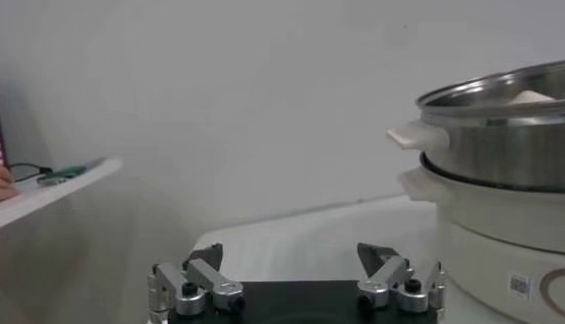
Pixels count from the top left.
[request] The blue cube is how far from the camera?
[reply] not found
[request] what depth is the spot at pixel (390, 153) at
[reply] 26.9 inches
[request] As seen in the photo, which lies farther from the camera: the spot at pixel (487, 74) or the spot at pixel (32, 301)?
[reply] the spot at pixel (32, 301)
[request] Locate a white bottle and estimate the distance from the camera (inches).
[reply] not in the image
[request] Given the steamer and the spot at pixel (266, 99), return the one farther from the camera.
[reply] the spot at pixel (266, 99)
